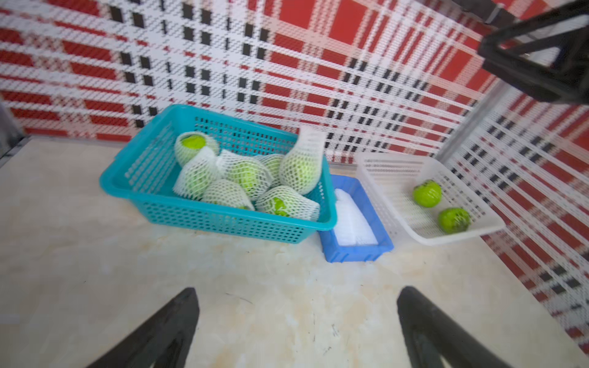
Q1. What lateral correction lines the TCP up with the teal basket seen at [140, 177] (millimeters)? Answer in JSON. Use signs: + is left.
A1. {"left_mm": 259}

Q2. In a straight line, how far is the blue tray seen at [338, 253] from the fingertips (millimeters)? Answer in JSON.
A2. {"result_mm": 307}

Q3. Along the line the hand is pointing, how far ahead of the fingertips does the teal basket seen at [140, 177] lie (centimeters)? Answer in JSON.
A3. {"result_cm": 24.4}

